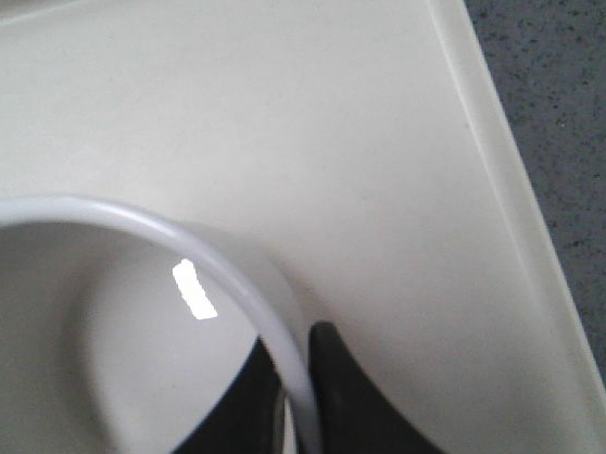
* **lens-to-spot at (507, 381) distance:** 0.213 metres
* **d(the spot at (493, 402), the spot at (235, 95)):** 0.159 metres
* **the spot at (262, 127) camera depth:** 0.215 metres
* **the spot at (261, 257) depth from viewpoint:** 0.210 metres
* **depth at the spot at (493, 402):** 0.212 metres
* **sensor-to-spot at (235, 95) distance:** 0.216 metres
